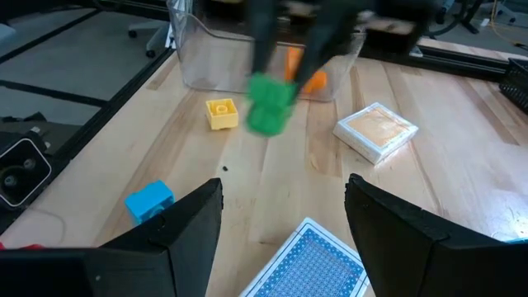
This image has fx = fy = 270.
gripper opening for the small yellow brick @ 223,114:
3.6 cm
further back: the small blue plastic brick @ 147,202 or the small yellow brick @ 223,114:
the small yellow brick
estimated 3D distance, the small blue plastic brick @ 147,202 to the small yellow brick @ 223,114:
14.1 cm
